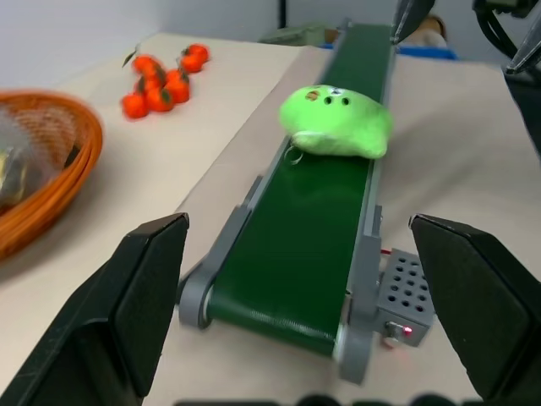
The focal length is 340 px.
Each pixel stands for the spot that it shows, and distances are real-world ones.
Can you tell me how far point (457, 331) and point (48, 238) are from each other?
14.13 inches

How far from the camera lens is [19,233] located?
0.258m

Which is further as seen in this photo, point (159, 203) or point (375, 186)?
point (159, 203)

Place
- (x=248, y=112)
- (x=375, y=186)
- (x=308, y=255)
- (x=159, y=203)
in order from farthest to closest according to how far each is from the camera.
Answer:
(x=248, y=112)
(x=159, y=203)
(x=375, y=186)
(x=308, y=255)

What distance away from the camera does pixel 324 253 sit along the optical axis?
223 millimetres

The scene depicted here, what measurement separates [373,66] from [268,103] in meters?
0.166

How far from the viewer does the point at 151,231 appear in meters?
0.079

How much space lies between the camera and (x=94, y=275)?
0.068 metres

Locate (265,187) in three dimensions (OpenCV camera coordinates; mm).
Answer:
(-4, -14, 276)

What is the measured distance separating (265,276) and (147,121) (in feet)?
1.238

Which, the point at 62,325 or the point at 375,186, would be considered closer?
the point at 62,325

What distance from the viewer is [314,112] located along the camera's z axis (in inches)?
10.98

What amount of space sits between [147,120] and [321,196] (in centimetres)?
34.5

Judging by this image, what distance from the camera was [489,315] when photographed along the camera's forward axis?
0.068 metres

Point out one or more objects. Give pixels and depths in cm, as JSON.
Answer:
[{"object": "belt", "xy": [295, 255], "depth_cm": 22.3}, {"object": "toy", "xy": [336, 122], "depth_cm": 27.4}]

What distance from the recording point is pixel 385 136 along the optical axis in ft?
0.917

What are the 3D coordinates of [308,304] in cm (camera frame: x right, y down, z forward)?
(2.3, 5.9, 19.6)

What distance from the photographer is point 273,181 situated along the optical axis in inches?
11.08
